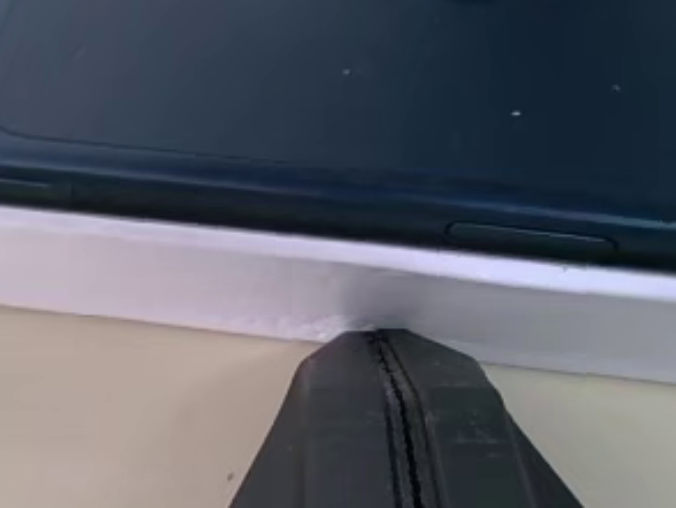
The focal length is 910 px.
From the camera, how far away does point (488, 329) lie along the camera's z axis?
0.095 meters

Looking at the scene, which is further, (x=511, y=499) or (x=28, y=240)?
(x=28, y=240)

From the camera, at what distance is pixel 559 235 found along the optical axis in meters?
0.089

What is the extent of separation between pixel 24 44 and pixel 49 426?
0.142ft

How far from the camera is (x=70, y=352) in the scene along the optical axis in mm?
105

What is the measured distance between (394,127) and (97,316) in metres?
0.041

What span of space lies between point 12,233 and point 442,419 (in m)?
0.050

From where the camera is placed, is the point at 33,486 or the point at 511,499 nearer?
the point at 511,499

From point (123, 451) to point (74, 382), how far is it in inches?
0.41

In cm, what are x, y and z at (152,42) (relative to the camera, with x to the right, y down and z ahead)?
(-2.1, -2.4, 10.3)

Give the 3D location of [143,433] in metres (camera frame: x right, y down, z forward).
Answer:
(-0.022, 0.020, 0.100)

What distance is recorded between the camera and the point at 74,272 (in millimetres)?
99

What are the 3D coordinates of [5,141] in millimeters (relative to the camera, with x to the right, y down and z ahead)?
(-35, -12, 94)

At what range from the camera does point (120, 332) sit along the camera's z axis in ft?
0.349

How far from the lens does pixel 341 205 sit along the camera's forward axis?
0.297 ft

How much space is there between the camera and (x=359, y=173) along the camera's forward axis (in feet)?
0.299

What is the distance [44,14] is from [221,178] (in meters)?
0.034

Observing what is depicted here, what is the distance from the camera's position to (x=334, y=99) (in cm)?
9.7

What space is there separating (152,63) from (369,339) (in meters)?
0.040

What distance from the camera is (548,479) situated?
0.069 metres
